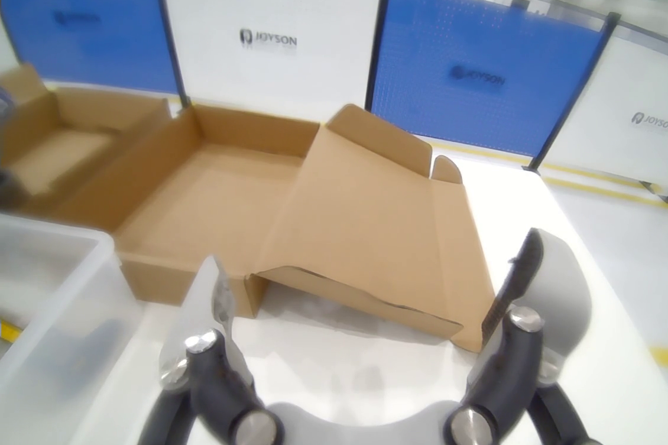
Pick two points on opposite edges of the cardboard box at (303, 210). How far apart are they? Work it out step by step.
True size ≈ 48.8 cm
Endpoints: (91, 178), (478, 238)
Size in the image = √((478 - 91)² + (238 - 178)²) = 392 px
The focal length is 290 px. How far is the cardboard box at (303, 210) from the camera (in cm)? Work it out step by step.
Distance from the camera = focal length · true size / size in the image = 290 · 48.8 / 392 = 36.1 cm
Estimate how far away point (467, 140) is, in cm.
242.4
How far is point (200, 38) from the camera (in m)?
1.996
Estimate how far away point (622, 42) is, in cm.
185.1
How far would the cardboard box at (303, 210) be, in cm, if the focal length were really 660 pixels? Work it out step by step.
Distance from the camera = focal length · true size / size in the image = 660 · 48.8 / 392 = 82.2 cm
